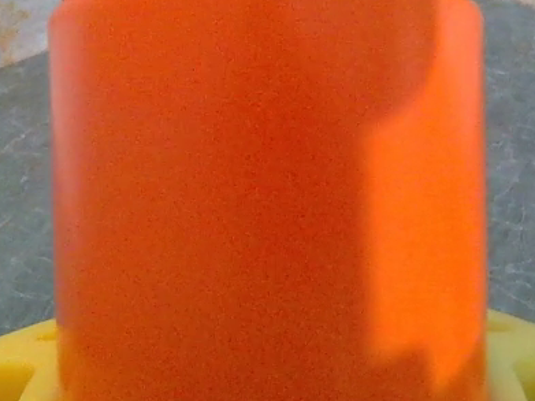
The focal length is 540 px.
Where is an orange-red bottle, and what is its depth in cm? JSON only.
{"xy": [256, 210], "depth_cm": 4.9}
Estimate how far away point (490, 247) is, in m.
0.300
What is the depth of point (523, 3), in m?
0.656
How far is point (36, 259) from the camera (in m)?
0.296
